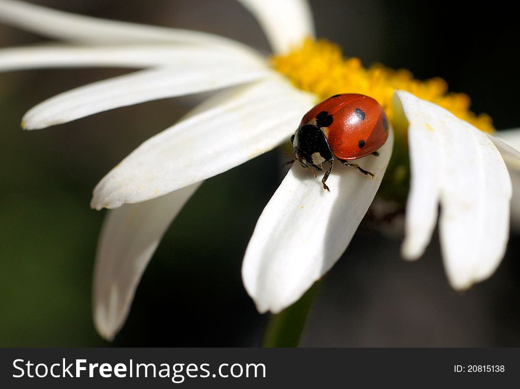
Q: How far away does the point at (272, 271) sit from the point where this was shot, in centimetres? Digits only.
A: 6.1
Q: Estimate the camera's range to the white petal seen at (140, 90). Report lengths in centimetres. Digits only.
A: 7.3
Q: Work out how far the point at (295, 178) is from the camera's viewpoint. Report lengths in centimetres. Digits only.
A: 6.9
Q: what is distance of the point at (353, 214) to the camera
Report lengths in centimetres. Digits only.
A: 6.4
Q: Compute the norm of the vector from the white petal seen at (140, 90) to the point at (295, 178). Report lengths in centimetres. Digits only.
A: 1.3
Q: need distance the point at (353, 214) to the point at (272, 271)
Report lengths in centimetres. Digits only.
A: 0.7
